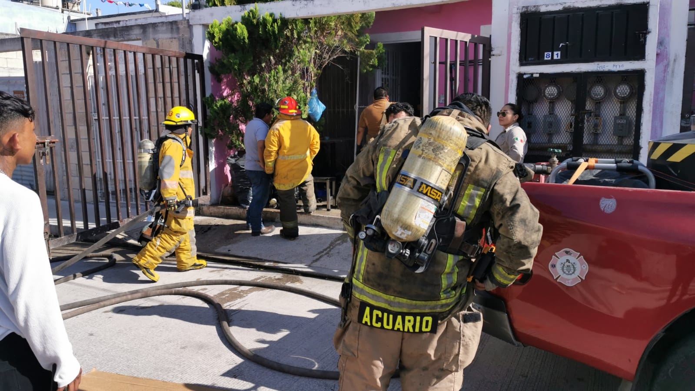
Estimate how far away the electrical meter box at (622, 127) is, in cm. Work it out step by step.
Endpoints: (621, 115), (621, 136)
Actual span ≈ 24.9 cm
Span in pixels = 136 − 115 = 21 px
Focal length ≈ 520 px
Distance from the camera = focal length × actual span ÷ span in pixels = 520 × 24.9 ÷ 21 = 616.6 cm
